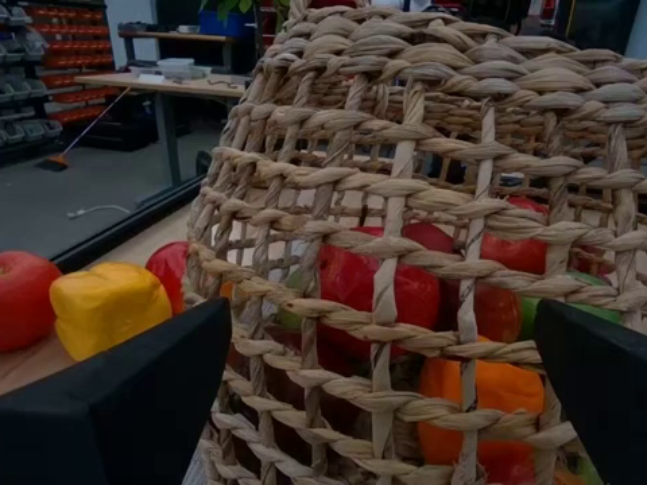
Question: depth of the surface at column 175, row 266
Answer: about 37.7 cm

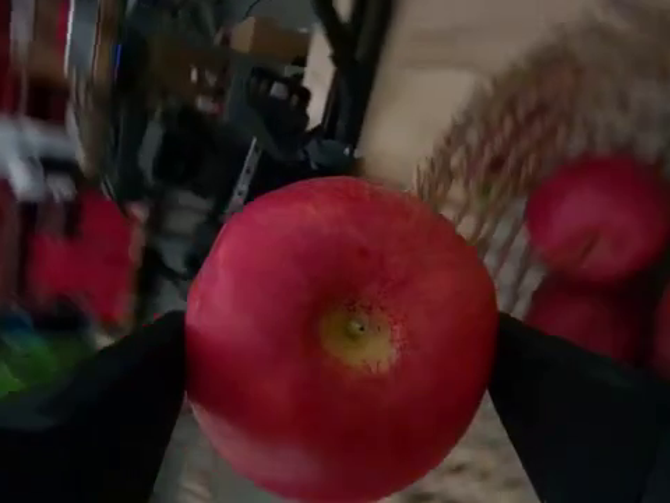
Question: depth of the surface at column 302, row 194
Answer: about 9.6 cm

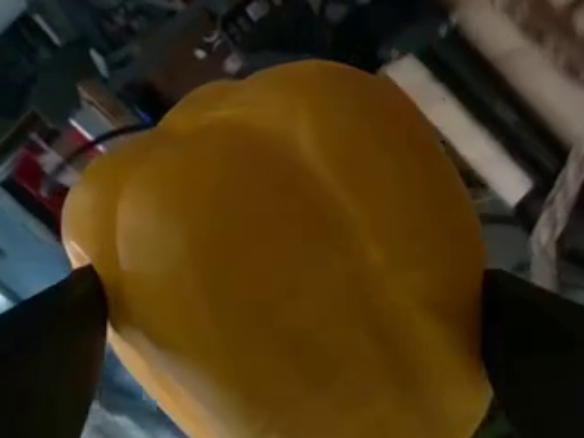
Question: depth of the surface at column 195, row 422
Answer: about 10.8 cm

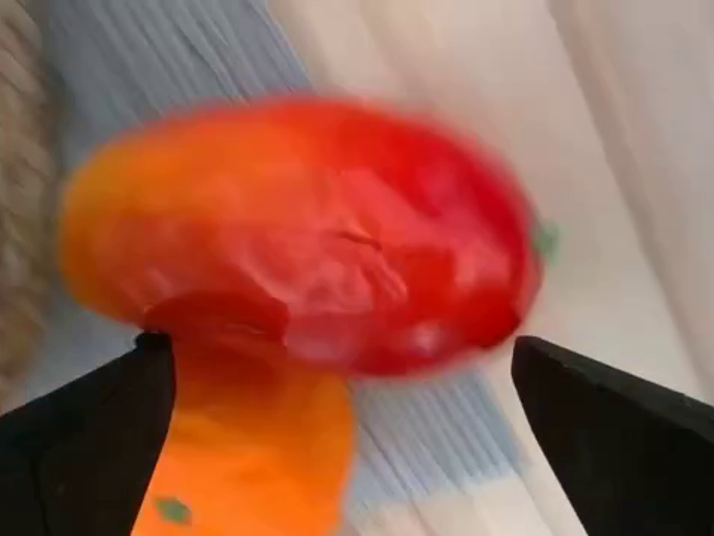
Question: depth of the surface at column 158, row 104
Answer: about 14.1 cm

